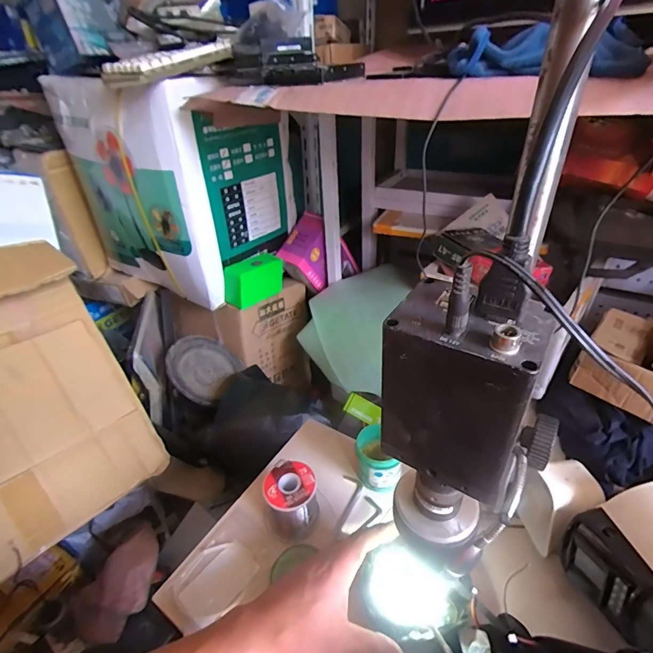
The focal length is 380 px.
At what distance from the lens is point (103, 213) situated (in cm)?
96.3

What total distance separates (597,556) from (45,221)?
1233mm

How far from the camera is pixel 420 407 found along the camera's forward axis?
0.185 m

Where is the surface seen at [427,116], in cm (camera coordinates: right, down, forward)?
(13.6, -28.4, 51.7)

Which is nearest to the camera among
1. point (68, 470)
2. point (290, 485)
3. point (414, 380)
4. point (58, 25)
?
point (414, 380)

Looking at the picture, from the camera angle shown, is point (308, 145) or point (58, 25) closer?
point (58, 25)

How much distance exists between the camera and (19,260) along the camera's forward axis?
0.684 meters

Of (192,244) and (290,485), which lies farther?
(192,244)

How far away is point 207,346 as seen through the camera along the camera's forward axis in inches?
39.62

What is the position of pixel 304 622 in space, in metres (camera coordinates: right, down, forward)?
(-0.019, 0.253, 0.326)

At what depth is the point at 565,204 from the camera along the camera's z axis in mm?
856

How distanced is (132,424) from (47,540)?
205mm

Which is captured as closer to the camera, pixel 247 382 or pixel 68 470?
pixel 68 470

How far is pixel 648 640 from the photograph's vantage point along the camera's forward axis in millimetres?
297

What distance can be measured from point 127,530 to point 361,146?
1.093 metres

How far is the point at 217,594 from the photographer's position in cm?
41.9

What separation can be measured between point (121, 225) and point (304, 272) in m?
0.468

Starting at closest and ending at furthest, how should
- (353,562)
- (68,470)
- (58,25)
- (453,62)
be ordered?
(353,562) < (453,62) < (68,470) < (58,25)

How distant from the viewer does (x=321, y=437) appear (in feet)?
1.930

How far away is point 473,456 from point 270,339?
3.017 ft

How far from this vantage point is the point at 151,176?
76.9cm

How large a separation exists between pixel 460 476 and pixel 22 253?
2.732 ft

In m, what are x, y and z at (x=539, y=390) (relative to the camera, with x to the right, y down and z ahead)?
(0.473, 0.141, 0.848)
